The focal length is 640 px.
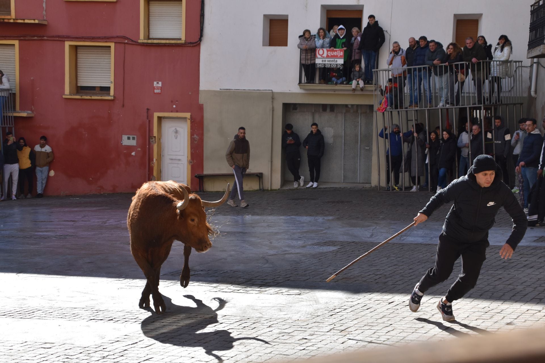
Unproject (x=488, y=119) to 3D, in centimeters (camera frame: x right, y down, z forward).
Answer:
(567, -163, 1677)

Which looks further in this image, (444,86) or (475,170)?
(444,86)

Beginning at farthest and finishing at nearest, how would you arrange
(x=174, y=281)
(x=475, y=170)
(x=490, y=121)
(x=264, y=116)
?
(x=264, y=116) → (x=490, y=121) → (x=174, y=281) → (x=475, y=170)

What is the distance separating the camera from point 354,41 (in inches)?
752

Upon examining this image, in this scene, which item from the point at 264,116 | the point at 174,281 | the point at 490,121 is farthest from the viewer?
the point at 264,116

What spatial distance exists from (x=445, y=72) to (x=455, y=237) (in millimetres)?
11899

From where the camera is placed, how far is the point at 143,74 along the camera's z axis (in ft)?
67.5

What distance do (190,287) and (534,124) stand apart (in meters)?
8.31

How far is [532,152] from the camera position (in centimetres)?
1280

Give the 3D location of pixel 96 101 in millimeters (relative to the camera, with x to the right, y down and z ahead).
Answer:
(-5754, -2609, 20891)

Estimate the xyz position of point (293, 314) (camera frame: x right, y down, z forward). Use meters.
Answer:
(0.22, 1.41, 6.73)

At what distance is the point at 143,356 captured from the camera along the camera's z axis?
5.45 meters

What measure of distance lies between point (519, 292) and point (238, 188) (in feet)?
30.3

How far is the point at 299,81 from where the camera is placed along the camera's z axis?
64.0ft

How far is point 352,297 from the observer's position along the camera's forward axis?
7438mm

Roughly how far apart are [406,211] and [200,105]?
27.6ft

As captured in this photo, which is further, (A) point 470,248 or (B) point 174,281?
(B) point 174,281

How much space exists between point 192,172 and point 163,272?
1169cm

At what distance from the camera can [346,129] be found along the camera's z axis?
2041 centimetres

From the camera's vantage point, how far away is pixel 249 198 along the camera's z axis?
59.3 feet

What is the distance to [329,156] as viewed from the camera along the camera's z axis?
20.7m

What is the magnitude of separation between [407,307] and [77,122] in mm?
16446

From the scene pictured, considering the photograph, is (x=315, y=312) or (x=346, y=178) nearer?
(x=315, y=312)
